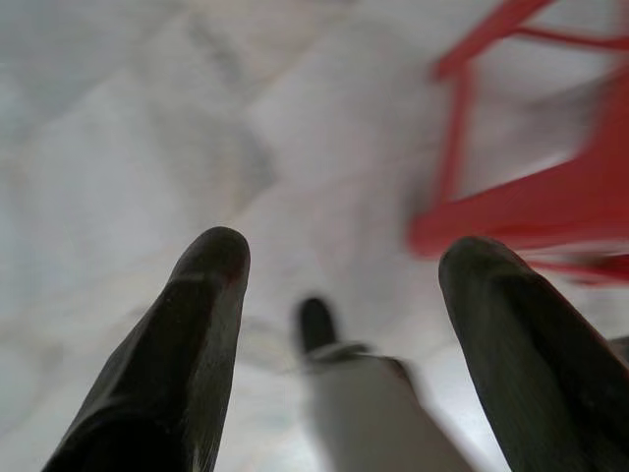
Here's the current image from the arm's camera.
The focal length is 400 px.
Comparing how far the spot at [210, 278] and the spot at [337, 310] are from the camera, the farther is the spot at [337, 310].
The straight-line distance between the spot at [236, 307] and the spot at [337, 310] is 57.8 centimetres.
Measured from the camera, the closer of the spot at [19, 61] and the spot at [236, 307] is the spot at [236, 307].
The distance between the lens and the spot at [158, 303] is 6.8 centimetres.
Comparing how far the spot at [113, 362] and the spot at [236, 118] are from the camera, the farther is the spot at [236, 118].
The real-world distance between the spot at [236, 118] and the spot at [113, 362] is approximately 65.4 centimetres.
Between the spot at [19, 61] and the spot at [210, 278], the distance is 105.2 centimetres.
